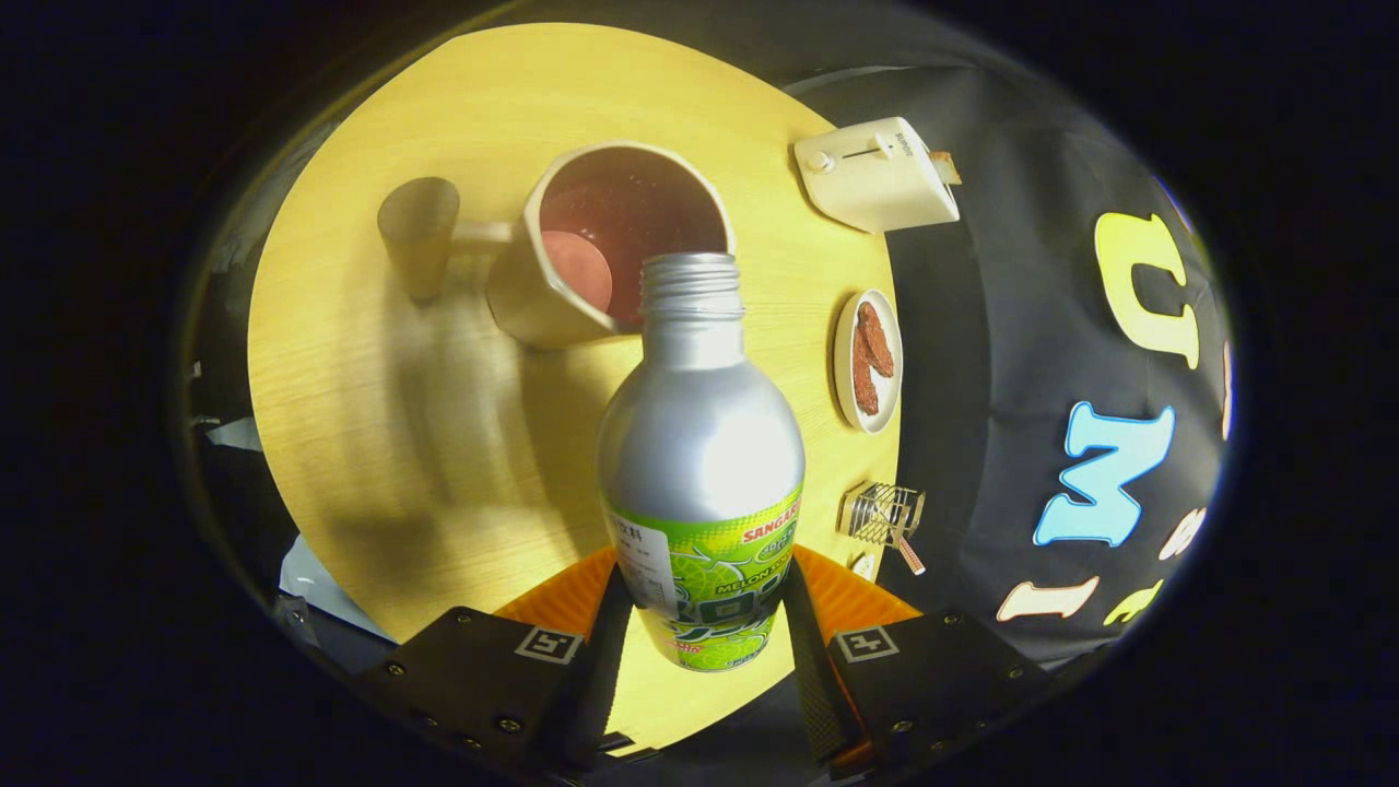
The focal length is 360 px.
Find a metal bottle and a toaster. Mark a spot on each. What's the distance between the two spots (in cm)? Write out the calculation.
Metal bottle: pixel (700, 458), depth ≈ 8.0 cm
Toaster: pixel (874, 174), depth ≈ 27.9 cm
Difference across the image ≈ 35.9 cm
Depth difference = 27.9 - 8.0 = 19.9 cm
Distance = √(difference across the image² + depth difference²) = √(35.9² + 19.9²) = 41.0 cm
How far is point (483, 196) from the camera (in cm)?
16.4
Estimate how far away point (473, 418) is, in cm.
18.0
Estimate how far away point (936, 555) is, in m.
0.587
